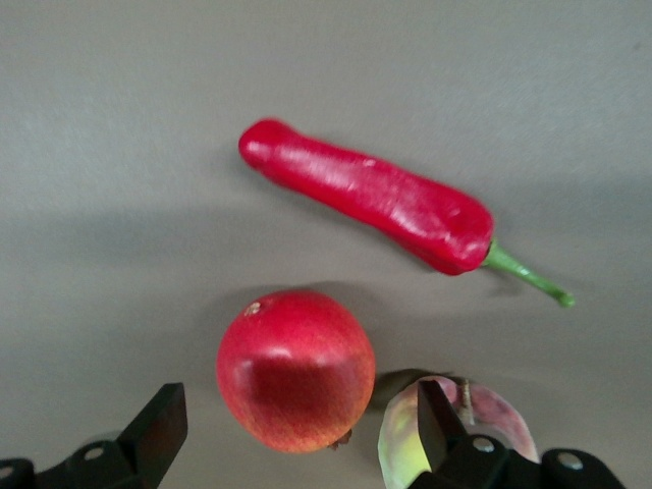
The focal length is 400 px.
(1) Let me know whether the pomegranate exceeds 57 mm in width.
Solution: yes
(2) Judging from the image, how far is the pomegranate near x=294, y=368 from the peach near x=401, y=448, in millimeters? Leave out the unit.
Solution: 70
